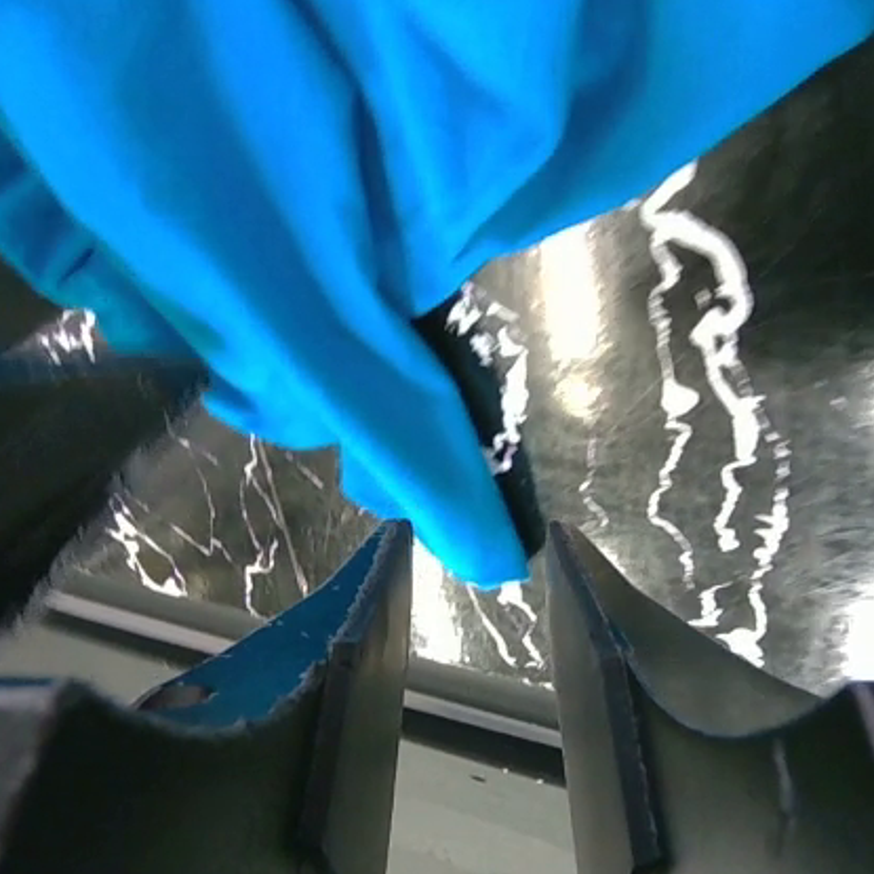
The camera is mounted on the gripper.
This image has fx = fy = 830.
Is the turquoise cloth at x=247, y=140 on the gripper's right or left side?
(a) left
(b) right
(a) left
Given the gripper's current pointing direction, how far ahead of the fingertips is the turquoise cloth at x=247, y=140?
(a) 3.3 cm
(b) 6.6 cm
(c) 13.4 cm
(b) 6.6 cm
